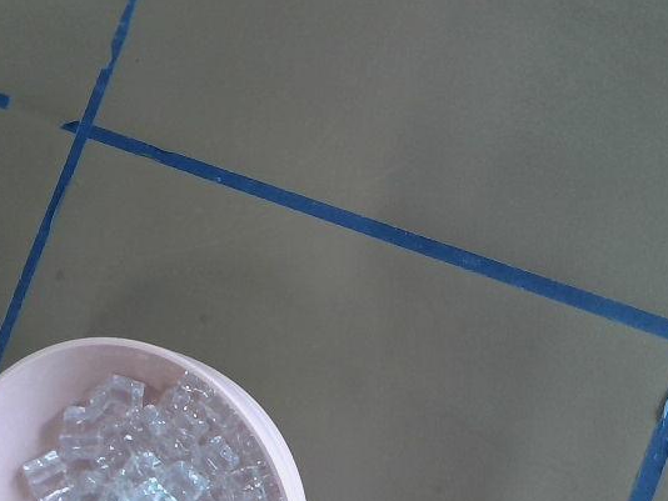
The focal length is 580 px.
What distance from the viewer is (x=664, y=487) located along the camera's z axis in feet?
0.97

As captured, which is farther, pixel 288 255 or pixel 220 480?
pixel 288 255

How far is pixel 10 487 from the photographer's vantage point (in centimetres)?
32.8

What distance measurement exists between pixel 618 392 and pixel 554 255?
0.260ft

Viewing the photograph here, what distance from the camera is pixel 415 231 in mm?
343

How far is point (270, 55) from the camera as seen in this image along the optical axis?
379mm

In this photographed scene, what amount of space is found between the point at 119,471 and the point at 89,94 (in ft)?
0.85

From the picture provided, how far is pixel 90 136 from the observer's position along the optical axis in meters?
0.41

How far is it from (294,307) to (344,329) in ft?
0.11

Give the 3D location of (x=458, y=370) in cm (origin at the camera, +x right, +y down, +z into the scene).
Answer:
(7.0, 6.8, 32.7)

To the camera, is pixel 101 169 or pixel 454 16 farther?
pixel 101 169

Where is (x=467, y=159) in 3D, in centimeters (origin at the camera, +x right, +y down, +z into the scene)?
(7.8, -5.3, 34.0)

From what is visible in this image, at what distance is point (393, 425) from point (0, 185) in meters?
0.33

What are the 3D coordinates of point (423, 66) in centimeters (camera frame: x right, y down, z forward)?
(5.4, -11.2, 35.3)

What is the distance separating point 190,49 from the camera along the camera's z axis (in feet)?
1.29

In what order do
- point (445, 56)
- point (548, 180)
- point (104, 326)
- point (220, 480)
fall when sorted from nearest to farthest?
point (220, 480), point (548, 180), point (445, 56), point (104, 326)

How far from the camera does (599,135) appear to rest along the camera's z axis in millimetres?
324

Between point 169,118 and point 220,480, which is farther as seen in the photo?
point 169,118

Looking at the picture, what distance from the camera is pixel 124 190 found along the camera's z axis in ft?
1.29

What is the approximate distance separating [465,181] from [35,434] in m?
0.29

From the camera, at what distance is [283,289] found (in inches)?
14.10

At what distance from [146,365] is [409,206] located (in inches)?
6.93

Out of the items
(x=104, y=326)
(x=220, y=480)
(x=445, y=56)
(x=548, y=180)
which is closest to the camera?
(x=220, y=480)
